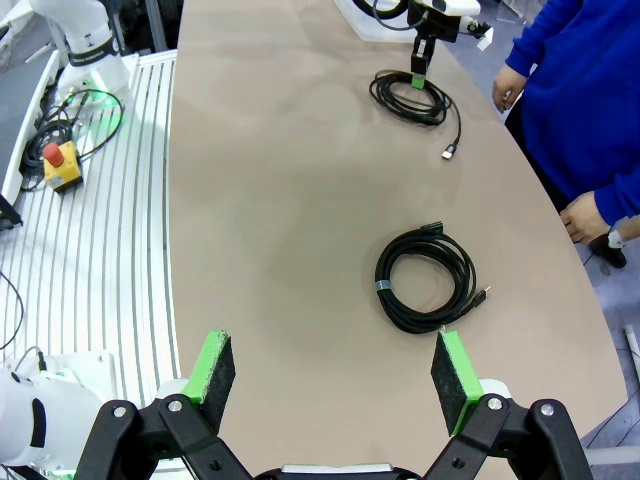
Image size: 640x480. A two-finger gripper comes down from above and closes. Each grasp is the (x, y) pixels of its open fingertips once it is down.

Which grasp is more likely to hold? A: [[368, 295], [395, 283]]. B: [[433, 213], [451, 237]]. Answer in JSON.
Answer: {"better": "A", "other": "slips"}

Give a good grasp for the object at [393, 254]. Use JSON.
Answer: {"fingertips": [[392, 236], [411, 261]]}

